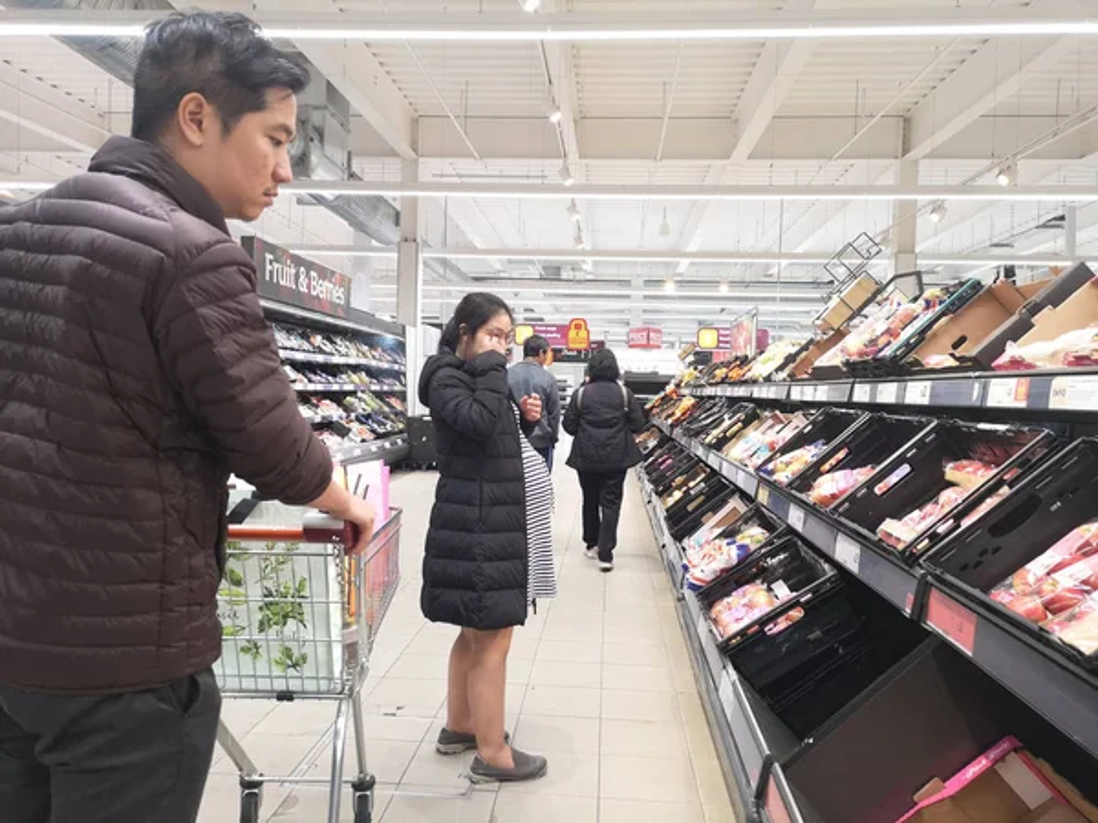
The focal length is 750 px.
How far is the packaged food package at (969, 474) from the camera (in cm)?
189.9
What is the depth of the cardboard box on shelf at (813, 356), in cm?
377.1
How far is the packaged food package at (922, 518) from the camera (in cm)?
176.2
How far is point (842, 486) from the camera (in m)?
2.328
